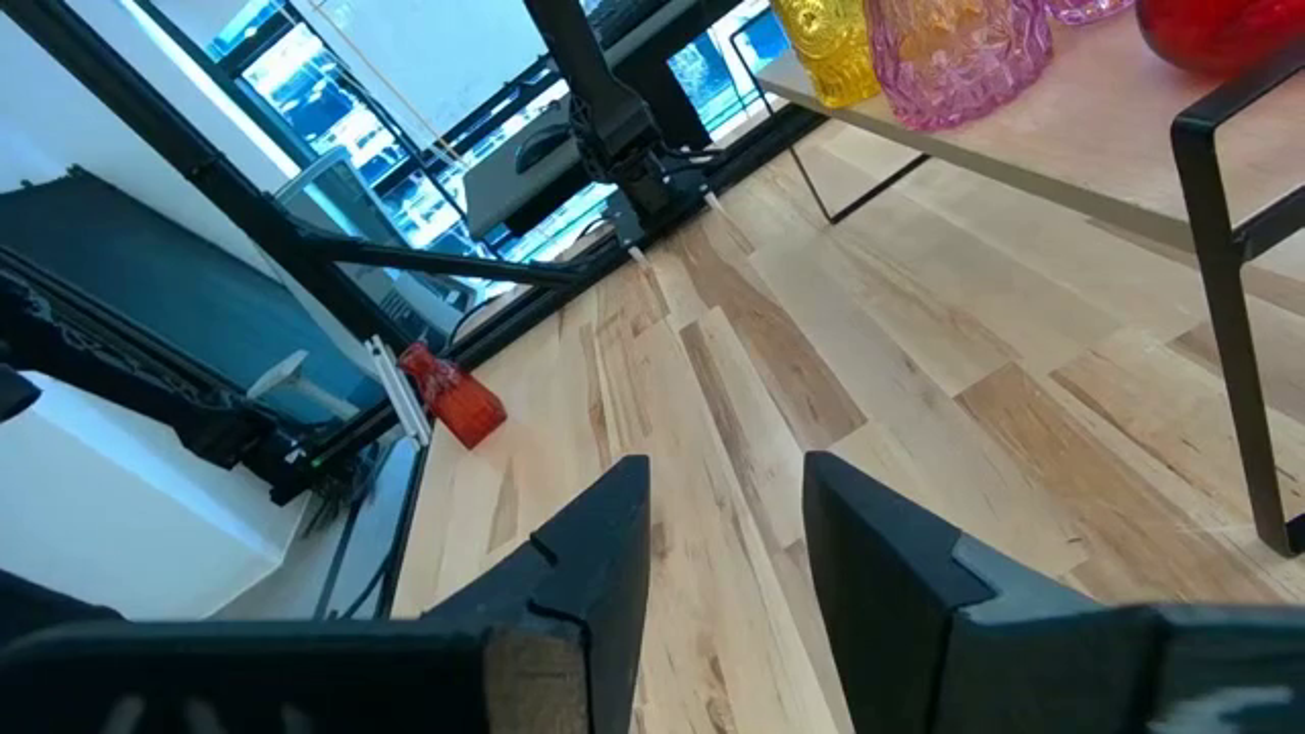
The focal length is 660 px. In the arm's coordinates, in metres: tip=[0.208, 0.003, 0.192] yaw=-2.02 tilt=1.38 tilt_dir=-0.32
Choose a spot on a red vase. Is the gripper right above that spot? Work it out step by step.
Red vase: pixel (1212, 37)
Where the gripper would land: below the image
Offset right in the image ≈ 0.154 m
Offset up in the image ≈ 0.137 m
Image right, in the arm's axes = (cos(yaw), sin(yaw)) = (cos(-2.02), sin(-2.02)) = (-0.434, -0.901)
Image up, in the arm's axes = (-sin(yaw), cos(yaw)) = (0.901, -0.434)
Move = offset right × image right + offset up × image up = 0.154 × (-0.434, -0.901) + 0.137 × (0.901, -0.434) = (0.057, -0.198) m
Target = tip + move = (0.208, 0.003) + (0.057, -0.198) = (0.265, -0.195) m
Length of the move = √(0.057² + (-0.198)²) = 0.206 m
Lined up (within 0.02 m)? 0.206 ≥ 0.02, so no
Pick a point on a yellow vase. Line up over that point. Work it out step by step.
Yellow vase: pixel (826, 68)
Where the gripper would land: below the image
Offset right in the image ≈ 0.070 m
Offset up in the image ≈ 0.302 m
Image right, in the arm's axes = (cos(yaw), sin(yaw)) = (cos(-2.02), sin(-2.02)) = (-0.434, -0.901)
Image up, in the arm's axes = (-sin(yaw), cos(yaw)) = (0.901, -0.434)
Move = offset right × image right + offset up × image up = 0.070 × (-0.434, -0.901) + 0.302 × (0.901, -0.434) = (0.242, -0.194) m
Target = tip + move = (0.208, 0.003) + (0.242, -0.194) = (0.450, -0.191) m
Length of the move = √(0.242² + (-0.194)²) = 0.310 m
Already lined up (within 0.02 m)? 0.310 ≥ 0.02, so no
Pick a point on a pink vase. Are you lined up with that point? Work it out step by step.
Pink vase: pixel (963, 49)
Where the gripper would land: below the image
Offset right in the image ≈ 0.110 m
Offset up in the image ≈ 0.211 m
Image right, in the arm's axes = (cos(yaw), sin(yaw)) = (cos(-2.02), sin(-2.02)) = (-0.434, -0.901)
Image up, in the arm's axes = (-sin(yaw), cos(yaw)) = (0.901, -0.434)
Move = offset right × image right + offset up × image up = 0.110 × (-0.434, -0.901) + 0.211 × (0.901, -0.434) = (0.142, -0.191) m
Target = tip + move = (0.208, 0.003) + (0.142, -0.191) = (0.350, -0.188) m
Length of the move = √(0.142² + (-0.191)²) = 0.238 m
Lined up (within 0.02 m)? 0.238 ≥ 0.02, so no
